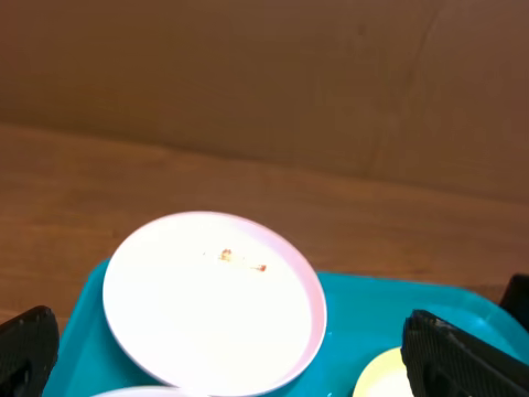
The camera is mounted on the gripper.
1. Were the tray at pixel (373,303) exchanged with an item placed at the very middle of the picture, in which direction, right or left, would the item be carried?
Right
2. The tray at pixel (373,303) never gets reached by a sideways scan starting at the image centre if the scan goes which way, right or left?
Left
